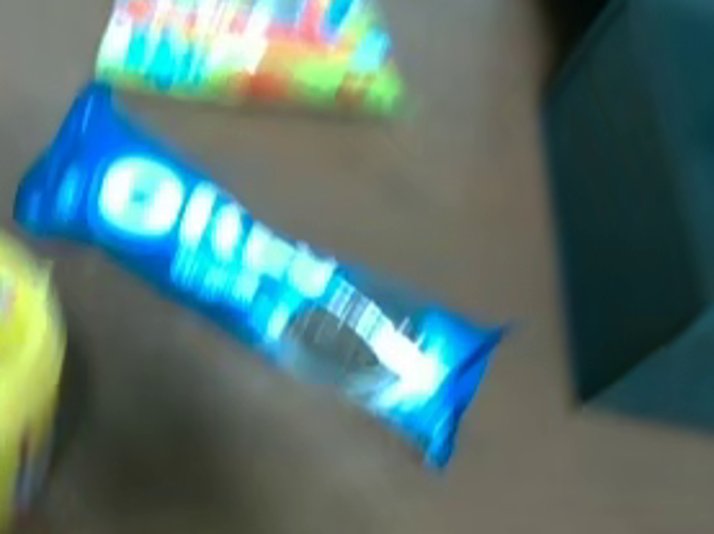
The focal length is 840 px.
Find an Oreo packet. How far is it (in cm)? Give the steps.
Pixel: (112, 194)
Endpoints: (47, 148), (472, 393)
Span in the image = √((472 − 47)² + (393 − 148)²) = 491 px
Physical span ≈ 17.3 cm
Depth = focal length × physical span ÷ span in the image = 840 × 17.3 ÷ 491 = 29.6 cm
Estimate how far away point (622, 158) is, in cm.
36.0
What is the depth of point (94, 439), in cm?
28.4
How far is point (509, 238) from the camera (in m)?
0.38
